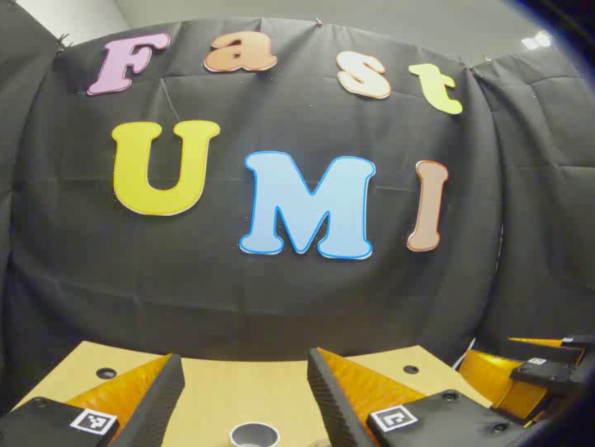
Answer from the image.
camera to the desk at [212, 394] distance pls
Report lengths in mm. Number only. 519
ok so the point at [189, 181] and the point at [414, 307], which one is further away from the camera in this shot point at [414, 307]
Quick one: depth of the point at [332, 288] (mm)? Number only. 797
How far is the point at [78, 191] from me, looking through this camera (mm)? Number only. 630
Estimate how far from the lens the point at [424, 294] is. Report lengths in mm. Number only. 874
